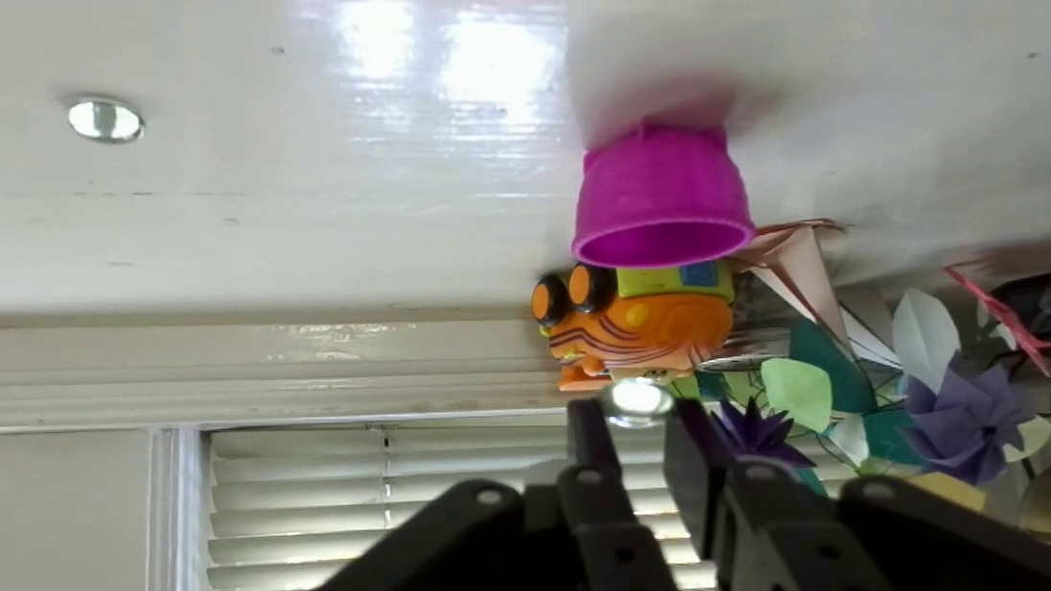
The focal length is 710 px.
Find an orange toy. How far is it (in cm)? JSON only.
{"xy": [641, 333], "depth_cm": 35.8}
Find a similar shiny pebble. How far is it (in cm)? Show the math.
Position in the image: (105, 121)
Endpoints: (105, 143), (107, 95)
Span in the image = √((107 − 105)² + (143 − 95)²) = 48 px
Real span ≈ 1.4 cm
Depth = focal length × real span / span in the image = 710 × 1.4 / 48 = 20.7 cm
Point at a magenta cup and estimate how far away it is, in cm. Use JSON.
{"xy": [663, 192], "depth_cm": 20.9}
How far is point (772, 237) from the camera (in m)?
0.341
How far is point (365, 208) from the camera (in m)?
0.283
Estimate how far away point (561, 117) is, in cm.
21.2
